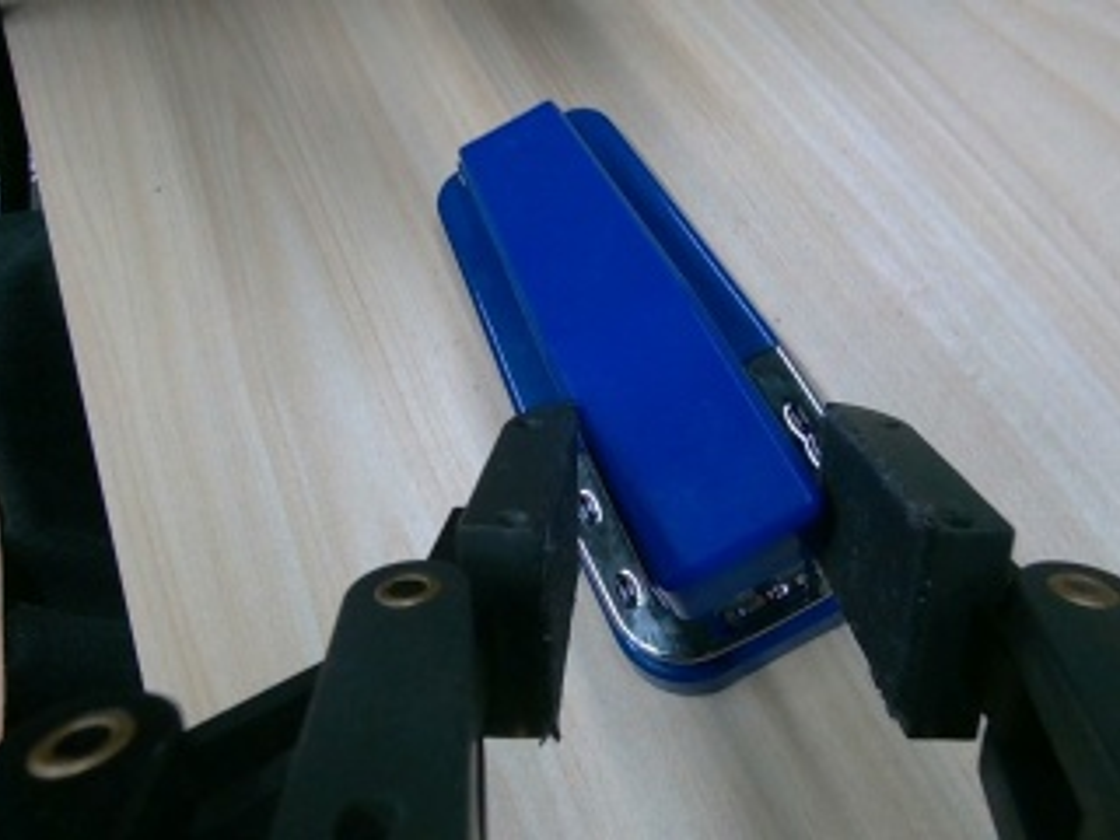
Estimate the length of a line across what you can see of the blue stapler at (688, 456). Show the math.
Physical size ~ 11.5 cm
Endpoints: (539, 110), (775, 657)
Size in the image = sqrt((775 - 539)**2 + (657 - 110)**2) = 596 px
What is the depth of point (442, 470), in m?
0.173
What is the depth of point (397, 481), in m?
0.175
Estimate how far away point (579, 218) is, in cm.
13.8
